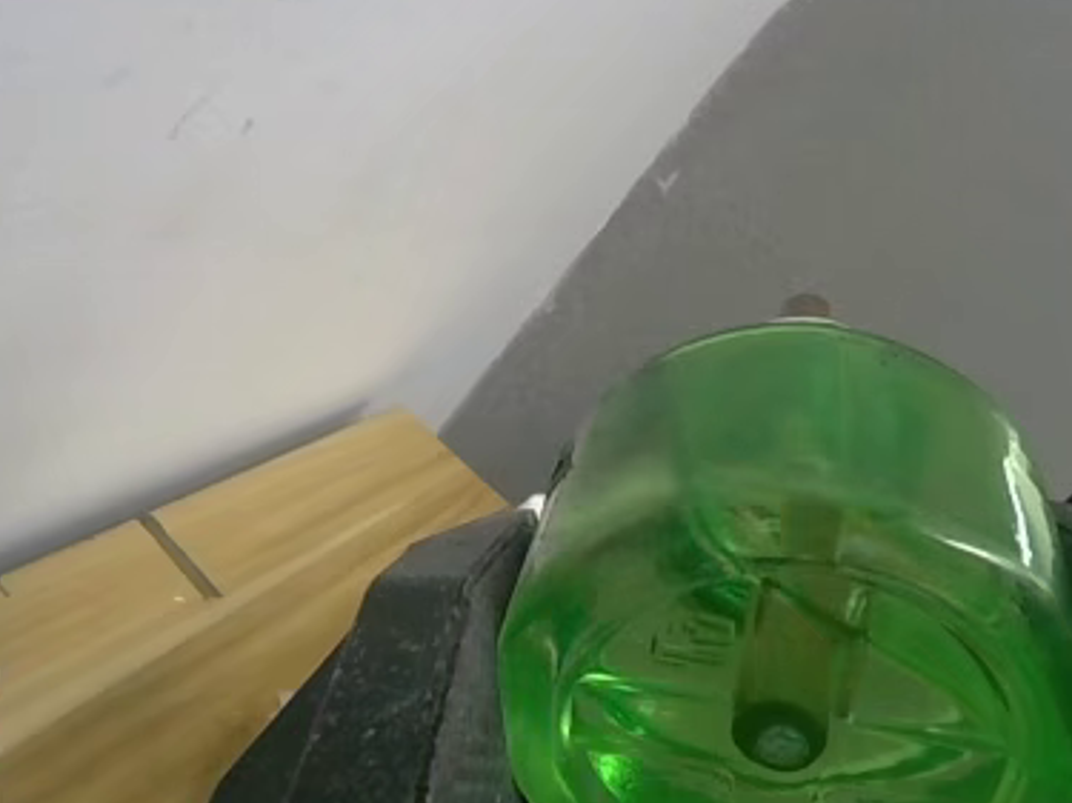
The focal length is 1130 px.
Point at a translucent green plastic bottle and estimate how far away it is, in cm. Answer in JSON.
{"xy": [798, 695], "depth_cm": 8.3}
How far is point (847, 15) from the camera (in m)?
0.645
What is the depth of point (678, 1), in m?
0.539
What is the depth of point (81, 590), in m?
0.387
